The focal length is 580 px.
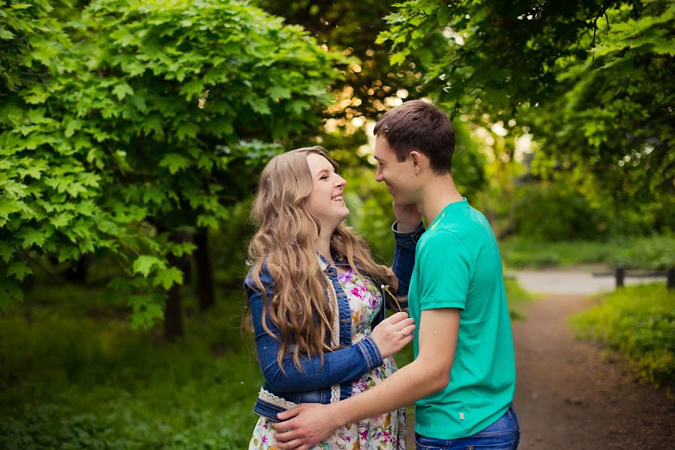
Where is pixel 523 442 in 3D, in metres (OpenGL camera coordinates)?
(1.67, -1.95, -5.23)

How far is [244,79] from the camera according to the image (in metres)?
4.52

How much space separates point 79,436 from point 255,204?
366cm

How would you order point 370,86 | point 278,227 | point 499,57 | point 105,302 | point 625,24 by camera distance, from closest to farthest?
point 278,227, point 625,24, point 499,57, point 105,302, point 370,86

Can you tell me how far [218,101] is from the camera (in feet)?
14.9

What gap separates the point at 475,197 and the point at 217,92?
574cm

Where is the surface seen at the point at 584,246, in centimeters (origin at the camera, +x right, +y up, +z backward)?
(883, -76, -2086)

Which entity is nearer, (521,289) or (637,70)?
(637,70)

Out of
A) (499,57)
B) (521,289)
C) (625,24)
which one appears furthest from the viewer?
(521,289)

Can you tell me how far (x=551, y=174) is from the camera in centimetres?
988

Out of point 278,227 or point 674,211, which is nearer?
point 278,227

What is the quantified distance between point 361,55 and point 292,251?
15.7ft

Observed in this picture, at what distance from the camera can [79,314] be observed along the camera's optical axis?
10.9 metres

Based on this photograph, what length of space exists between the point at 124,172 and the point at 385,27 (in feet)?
9.83

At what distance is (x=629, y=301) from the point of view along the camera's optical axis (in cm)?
959

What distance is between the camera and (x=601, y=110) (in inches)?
199

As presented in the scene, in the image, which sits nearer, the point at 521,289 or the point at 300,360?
the point at 300,360

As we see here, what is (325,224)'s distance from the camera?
96.5 inches

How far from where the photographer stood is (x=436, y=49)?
15.6 feet

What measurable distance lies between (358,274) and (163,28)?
279cm

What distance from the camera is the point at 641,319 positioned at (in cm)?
809

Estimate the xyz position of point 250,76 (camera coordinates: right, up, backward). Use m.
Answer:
(-0.66, 1.13, -4.45)

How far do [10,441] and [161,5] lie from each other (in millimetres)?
3577
